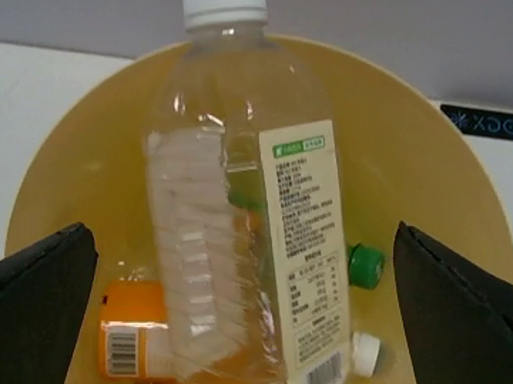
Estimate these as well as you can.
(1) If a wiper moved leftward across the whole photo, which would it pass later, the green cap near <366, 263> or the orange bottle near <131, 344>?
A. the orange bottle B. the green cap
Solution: A
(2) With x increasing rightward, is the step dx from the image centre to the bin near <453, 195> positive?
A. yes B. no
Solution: A
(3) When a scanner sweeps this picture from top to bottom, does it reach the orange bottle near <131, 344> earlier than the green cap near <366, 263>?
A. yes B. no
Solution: B
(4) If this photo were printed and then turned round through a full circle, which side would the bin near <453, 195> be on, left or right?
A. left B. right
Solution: B
